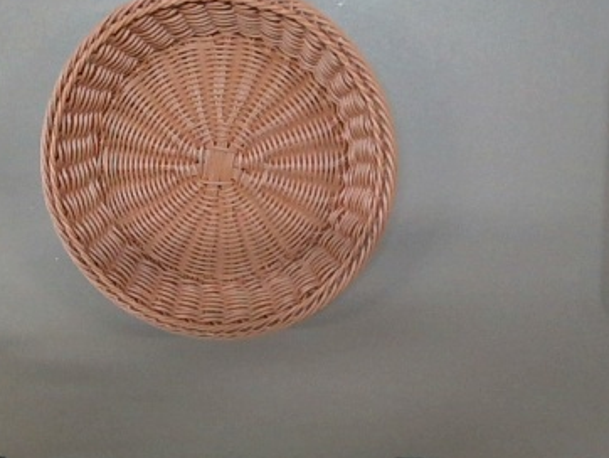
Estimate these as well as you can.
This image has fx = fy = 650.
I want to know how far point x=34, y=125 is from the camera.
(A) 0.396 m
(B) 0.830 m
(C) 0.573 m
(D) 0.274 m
C
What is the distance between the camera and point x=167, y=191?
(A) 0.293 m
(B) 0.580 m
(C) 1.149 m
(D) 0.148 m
B
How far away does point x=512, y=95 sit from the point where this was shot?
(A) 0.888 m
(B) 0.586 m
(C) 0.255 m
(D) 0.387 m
B
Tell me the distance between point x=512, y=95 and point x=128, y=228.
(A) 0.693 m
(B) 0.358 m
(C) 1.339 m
B
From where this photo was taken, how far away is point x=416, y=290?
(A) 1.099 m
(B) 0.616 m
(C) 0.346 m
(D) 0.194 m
B
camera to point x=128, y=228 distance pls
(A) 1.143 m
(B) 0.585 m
B
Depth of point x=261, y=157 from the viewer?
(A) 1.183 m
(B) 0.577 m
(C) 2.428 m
B
